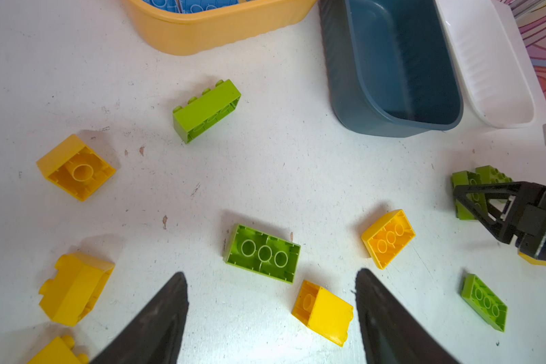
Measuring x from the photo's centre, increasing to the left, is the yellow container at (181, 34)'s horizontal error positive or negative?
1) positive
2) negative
1

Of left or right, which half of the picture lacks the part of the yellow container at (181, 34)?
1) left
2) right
2

